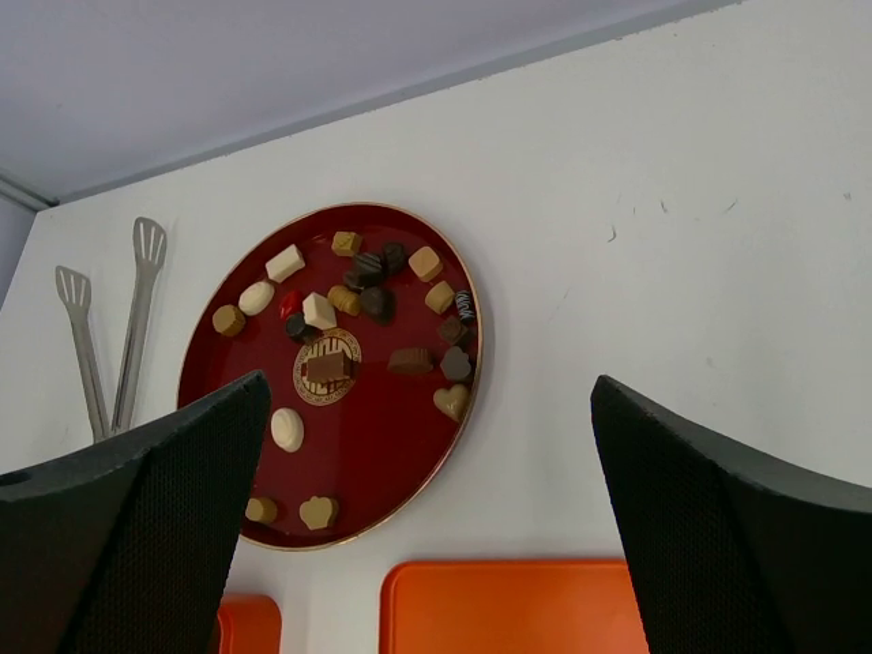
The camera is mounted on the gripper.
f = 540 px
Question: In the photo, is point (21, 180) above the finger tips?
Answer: Yes.

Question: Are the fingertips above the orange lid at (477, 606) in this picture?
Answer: Yes.

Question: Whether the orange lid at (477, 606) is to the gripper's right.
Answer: Yes

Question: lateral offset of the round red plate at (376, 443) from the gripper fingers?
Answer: Should be 4.6 centimetres left.

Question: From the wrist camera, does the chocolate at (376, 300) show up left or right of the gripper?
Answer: Looks like left.

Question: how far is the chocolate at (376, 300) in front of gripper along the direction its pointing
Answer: 22.2 centimetres from the fingertips.

